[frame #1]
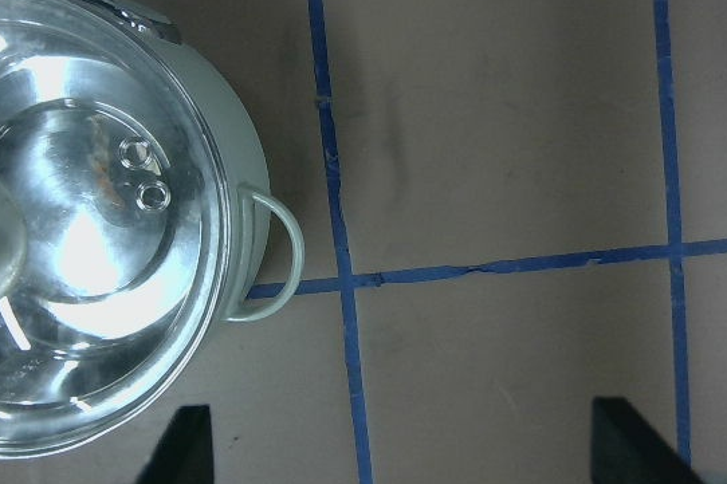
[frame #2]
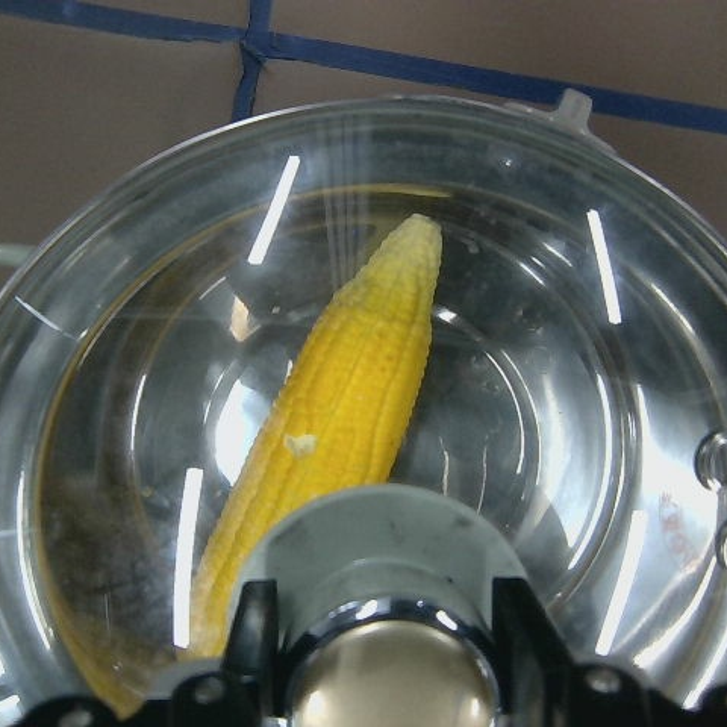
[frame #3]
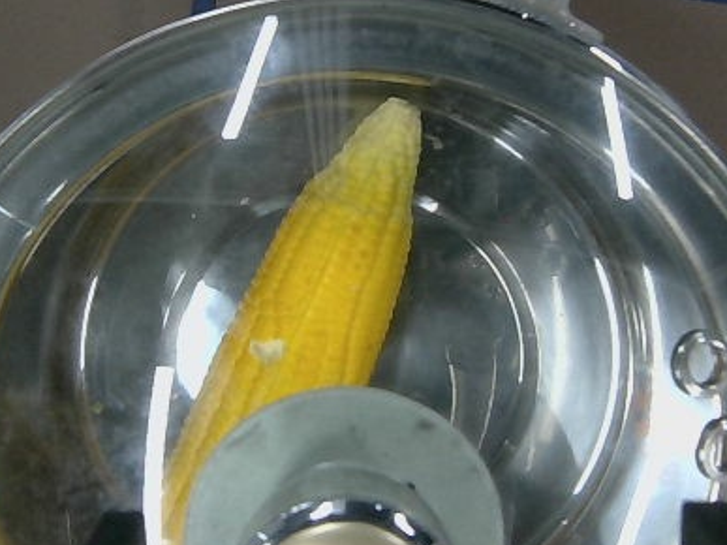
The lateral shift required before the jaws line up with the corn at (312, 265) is 2 cm left.
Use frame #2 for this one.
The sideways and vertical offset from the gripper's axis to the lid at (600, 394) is 8 cm right and 4 cm up.
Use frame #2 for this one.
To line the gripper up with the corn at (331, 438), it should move 1 cm left and 3 cm up.
